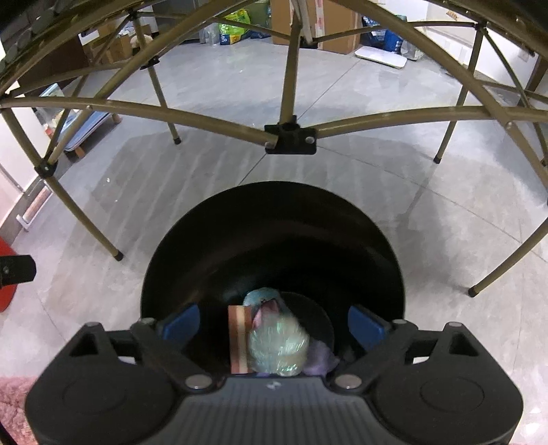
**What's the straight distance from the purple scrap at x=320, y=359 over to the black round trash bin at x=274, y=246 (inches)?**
6.8in

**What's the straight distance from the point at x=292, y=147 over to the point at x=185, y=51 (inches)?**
76.9in

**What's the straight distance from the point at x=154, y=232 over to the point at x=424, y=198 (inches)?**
27.0in

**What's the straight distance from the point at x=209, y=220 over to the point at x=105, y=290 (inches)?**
17.0in

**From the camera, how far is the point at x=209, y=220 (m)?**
0.254m

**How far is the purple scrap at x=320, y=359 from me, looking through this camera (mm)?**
329mm

